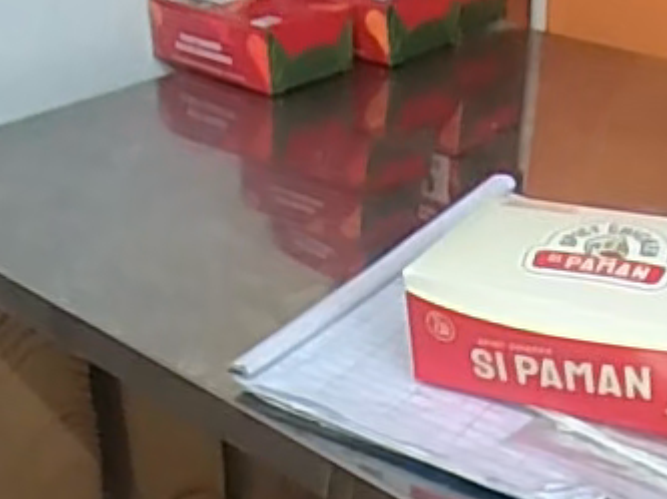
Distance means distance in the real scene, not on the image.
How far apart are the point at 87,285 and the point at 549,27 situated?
785 mm

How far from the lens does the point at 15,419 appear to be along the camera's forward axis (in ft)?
3.21

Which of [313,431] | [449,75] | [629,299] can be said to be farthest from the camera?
[449,75]

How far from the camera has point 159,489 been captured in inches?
47.08

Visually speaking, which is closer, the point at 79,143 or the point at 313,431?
the point at 313,431

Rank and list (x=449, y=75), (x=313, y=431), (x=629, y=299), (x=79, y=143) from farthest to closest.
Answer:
1. (x=449, y=75)
2. (x=79, y=143)
3. (x=313, y=431)
4. (x=629, y=299)

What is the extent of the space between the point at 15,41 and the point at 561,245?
69.0 centimetres

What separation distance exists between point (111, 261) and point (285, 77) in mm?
345

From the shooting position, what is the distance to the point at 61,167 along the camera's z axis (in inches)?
36.90

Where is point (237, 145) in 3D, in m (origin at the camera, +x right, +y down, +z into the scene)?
(-0.090, -0.097, 1.074)

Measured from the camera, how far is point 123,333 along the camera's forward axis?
2.228 ft

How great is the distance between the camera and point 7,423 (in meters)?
0.98

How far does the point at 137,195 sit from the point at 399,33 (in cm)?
36.8

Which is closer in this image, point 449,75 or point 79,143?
point 79,143

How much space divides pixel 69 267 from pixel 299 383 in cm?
23.2

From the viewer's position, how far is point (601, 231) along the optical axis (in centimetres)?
58.1

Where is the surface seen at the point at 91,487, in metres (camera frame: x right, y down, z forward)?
(-0.234, 0.230, 1.081)

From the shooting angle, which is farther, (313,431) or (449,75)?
(449,75)

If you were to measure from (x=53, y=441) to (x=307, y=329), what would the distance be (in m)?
0.45

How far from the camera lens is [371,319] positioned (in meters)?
0.66

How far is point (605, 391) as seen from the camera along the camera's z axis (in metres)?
0.52

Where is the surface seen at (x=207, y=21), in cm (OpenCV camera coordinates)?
(-11.8, -21.3, 108.1)

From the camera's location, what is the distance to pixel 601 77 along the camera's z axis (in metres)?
1.18
